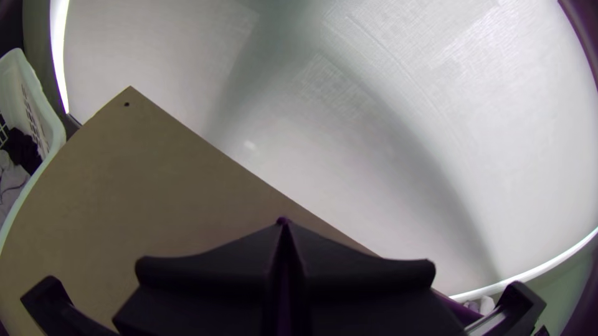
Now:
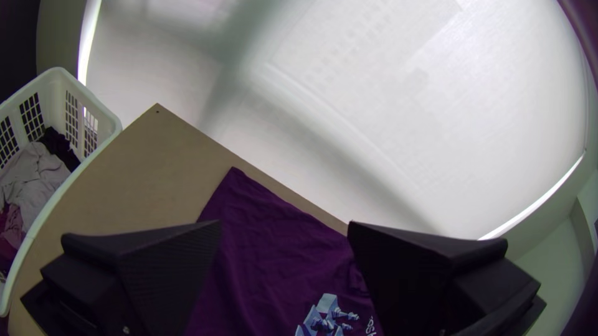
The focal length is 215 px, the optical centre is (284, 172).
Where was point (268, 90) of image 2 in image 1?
[363, 68]
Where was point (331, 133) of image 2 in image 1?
[450, 164]
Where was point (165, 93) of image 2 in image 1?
[151, 66]
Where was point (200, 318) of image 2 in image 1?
out of view
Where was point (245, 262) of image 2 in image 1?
out of view
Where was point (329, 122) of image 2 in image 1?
[454, 148]
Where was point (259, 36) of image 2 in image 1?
out of view
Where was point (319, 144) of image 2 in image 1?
[425, 177]
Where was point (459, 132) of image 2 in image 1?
[569, 179]
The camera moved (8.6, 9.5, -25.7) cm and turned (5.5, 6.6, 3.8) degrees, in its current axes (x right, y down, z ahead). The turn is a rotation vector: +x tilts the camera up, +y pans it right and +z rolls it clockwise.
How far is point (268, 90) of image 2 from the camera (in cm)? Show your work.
Same point in image 1: (363, 68)
Lens distortion: too large to triangulate
Depth ≈ 46.6 cm
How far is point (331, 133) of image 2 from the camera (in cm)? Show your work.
Same point in image 1: (450, 164)
Lens distortion: too large to triangulate
Depth ≈ 51.7 cm
